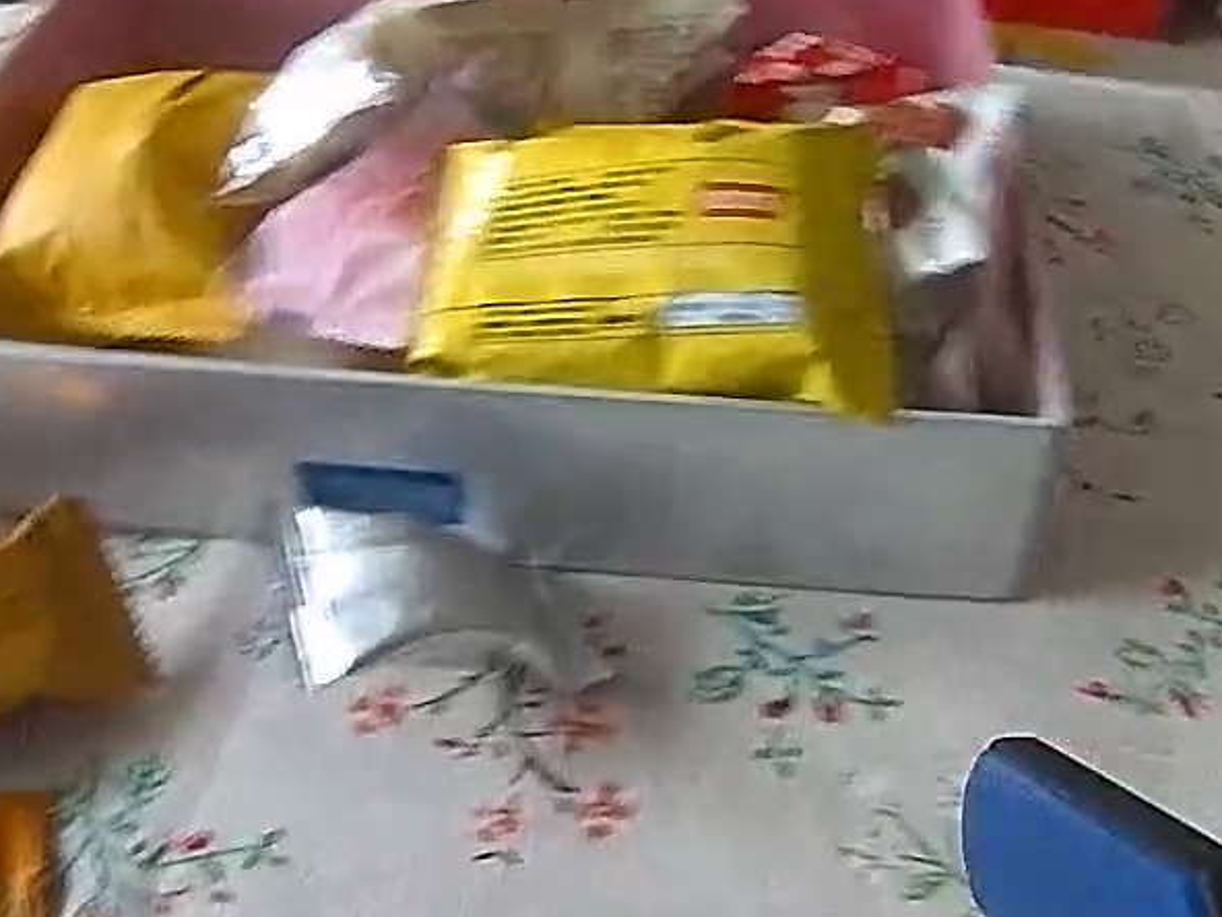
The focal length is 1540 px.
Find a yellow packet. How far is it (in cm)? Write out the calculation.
Location: (630, 257)
Edges: (436, 229), (883, 274)
Apparent span = sqrt((883 - 436)^2 + (274 - 229)^2) = 449 px
Real span: about 8.6 cm
Distance = focal length * real span / apparent span = 1540 * 8.6 / 449 = 29.5 cm
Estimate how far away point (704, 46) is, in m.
0.380
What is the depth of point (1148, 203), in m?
0.392
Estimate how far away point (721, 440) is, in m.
0.272
